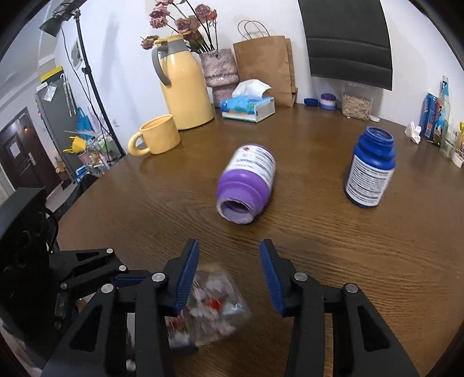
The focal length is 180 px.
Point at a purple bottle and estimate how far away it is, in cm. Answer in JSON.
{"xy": [245, 182], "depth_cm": 18.8}
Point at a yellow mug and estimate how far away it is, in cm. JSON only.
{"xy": [160, 134], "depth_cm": 39.4}
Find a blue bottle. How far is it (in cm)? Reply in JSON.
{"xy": [373, 162], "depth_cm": 15.2}
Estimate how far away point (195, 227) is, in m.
0.229
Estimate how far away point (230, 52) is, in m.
0.495
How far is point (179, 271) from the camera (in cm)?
8.0
